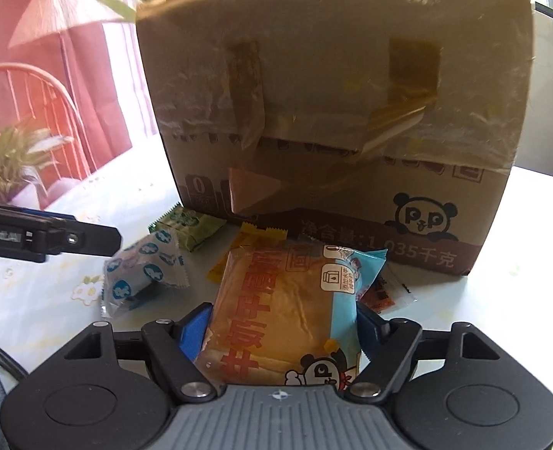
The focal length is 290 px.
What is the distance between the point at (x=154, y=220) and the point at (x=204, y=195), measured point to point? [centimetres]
approx 7.8 centimetres
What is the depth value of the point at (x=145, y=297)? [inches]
Roughly 8.3 inches from the viewpoint.
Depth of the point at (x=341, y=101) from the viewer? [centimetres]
It's 15.7 centimetres away.
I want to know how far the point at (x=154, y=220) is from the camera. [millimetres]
302 millimetres or so.
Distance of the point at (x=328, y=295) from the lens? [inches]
Maybe 4.4 inches.
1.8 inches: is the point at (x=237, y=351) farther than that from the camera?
yes
